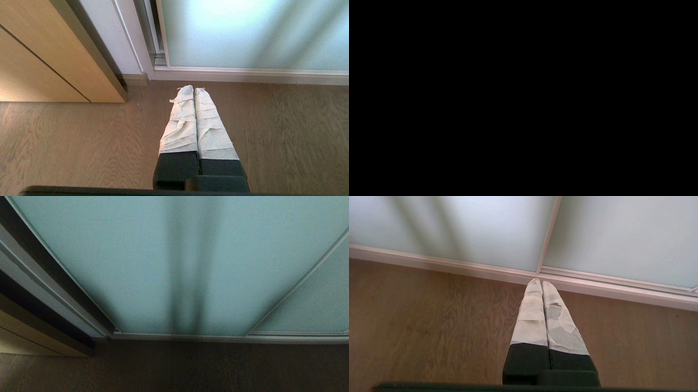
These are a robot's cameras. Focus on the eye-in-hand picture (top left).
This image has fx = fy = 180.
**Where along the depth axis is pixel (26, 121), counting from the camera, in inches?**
about 31.2 inches

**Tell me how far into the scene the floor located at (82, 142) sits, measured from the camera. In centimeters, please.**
about 73.9 centimeters

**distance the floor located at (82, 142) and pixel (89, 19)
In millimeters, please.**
about 496 millimeters

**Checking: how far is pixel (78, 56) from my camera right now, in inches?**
about 18.6 inches

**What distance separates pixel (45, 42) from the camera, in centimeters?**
about 42.4 centimeters

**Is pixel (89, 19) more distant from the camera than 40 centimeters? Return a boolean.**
true

